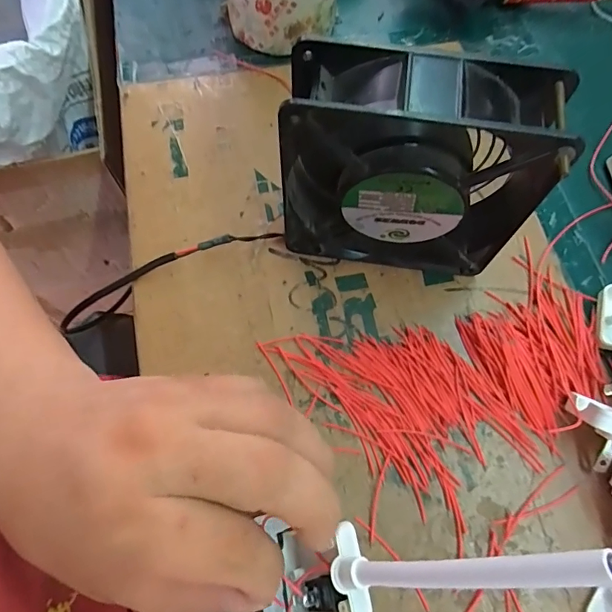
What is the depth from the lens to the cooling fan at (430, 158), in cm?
23.3
